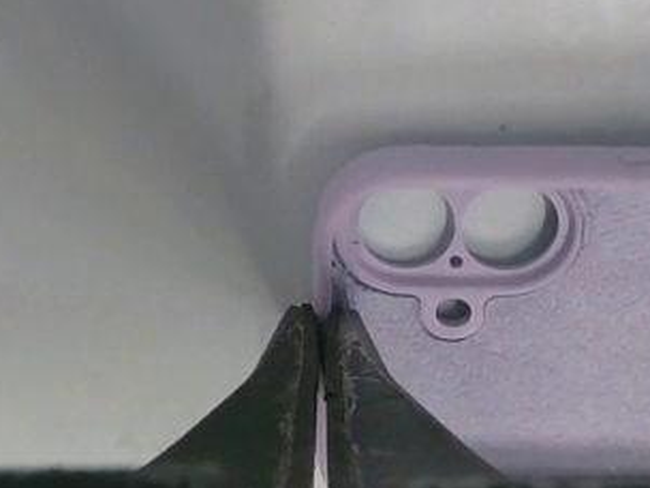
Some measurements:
- For the surface at (584, 125) and the surface at (604, 422), which is farther from the camera?
- The surface at (604, 422).
- Distance of the surface at (586, 157) relative to the surface at (604, 422)? No need to be exact.
- 5cm.
- Estimate, in the real 3D scene, the distance from the surface at (118, 200) to the surface at (223, 247). No need to be exact.
- 2cm.
